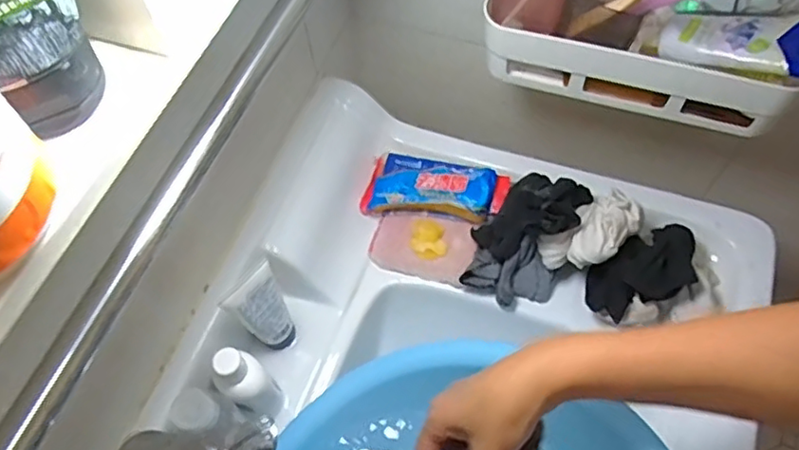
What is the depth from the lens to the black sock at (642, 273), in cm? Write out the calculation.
Edge pixels: (584, 299), (695, 246)
Real size across the line of sight ≈ 11.3 cm
Apparent size = sqrt((695 - 584)^2 + (299 - 246)^2) = 123 px
Focal length ≈ 620 px
Depth = focal length * real size / apparent size = 620 * 11.3 / 123 = 57.0 cm
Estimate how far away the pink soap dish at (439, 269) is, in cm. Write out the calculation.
Edge pixels: (374, 232), (473, 257)
Real size across the line of sight ≈ 10.6 cm
Apparent size = sqrt((473 - 374)^2 + (257 - 232)^2) = 102 px
Depth = focal length * real size / apparent size = 620 * 10.6 / 102 = 64.4 cm
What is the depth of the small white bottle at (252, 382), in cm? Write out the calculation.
Edge pixels: (212, 358), (283, 406)
Real size across the line of sight ≈ 7.3 cm
Apparent size = sqrt((283 - 212)^2 + (406 - 358)^2) = 86 px
Depth = focal length * real size / apparent size = 620 * 7.3 / 86 = 52.6 cm
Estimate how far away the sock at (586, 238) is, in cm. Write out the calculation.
Edge pixels: (546, 268), (636, 202)
Real size across the line of sight ≈ 10.4 cm
Apparent size = sqrt((636 - 546)^2 + (268 - 202)^2) = 112 px
Depth = focal length * real size / apparent size = 620 * 10.4 / 112 = 57.6 cm
